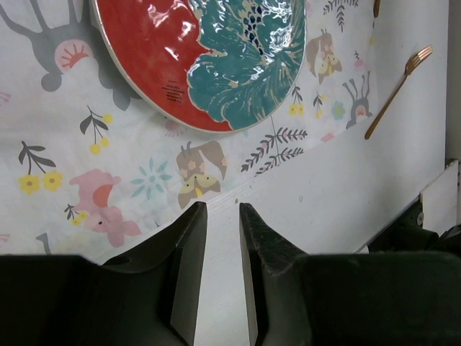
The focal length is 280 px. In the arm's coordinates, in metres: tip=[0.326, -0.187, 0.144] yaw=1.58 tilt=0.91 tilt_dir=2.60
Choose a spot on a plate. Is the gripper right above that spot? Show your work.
Plate: at (215, 63)
Where the gripper would land: (147, 177)
Gap right in the picture ≈ 0.066 m
Gap up in the picture ≈ 0.104 m
Picture right, in the arm's axes = (cos(yaw), sin(yaw)) = (cos(1.58), sin(1.58)) = (-0.009, 1.000)
Picture up, in the arm's axes = (-sin(yaw), cos(yaw)) = (-1.000, -0.009)
Move = gap right × picture right + gap up × picture up = 0.066 × (-0.009, 1.000) + 0.104 × (-1.000, -0.009) = (-0.105, 0.065) m
Goal = tip + move = (0.326, -0.187) + (-0.105, 0.065) = (0.221, -0.122) m
Distance to move = √((-0.105)² + 0.065²) = 0.123 m
Lined up (within 0.02 m)? 0.123 ≥ 0.02, so no
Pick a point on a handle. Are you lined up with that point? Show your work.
Handle: at (377, 120)
Where the gripper would land: (147, 177)
Gap right in the picture ≈ 0.379 m
Gap up in the picture ≈ 0.058 m
Picture right, in the arm's axes = (cos(yaw), sin(yaw)) = (cos(1.58), sin(1.58)) = (-0.009, 1.000)
Picture up, in the arm's axes = (-sin(yaw), cos(yaw)) = (-1.000, -0.009)
Move = gap right × picture right + gap up × picture up = 0.379 × (-0.009, 1.000) + 0.058 × (-1.000, -0.009) = (-0.061, 0.378) m
Goal = tip + move = (0.326, -0.187) + (-0.061, 0.378) = (0.265, 0.191) m
Distance to move = √((-0.061)² + 0.378²) = 0.383 m
Lined up (within 0.02 m)? 0.383 ≥ 0.02, so no
